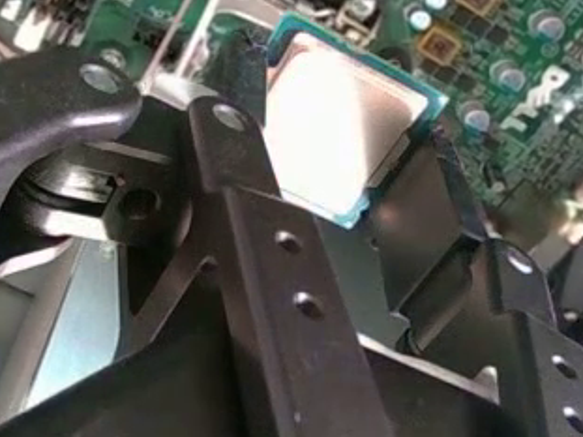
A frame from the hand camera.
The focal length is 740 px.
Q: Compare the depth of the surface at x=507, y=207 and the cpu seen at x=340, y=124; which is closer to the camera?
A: cpu seen at x=340, y=124
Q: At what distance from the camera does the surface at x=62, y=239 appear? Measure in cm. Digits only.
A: 10.4
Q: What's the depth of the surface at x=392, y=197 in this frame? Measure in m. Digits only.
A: 0.153
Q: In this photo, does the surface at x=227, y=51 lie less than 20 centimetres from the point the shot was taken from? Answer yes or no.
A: yes
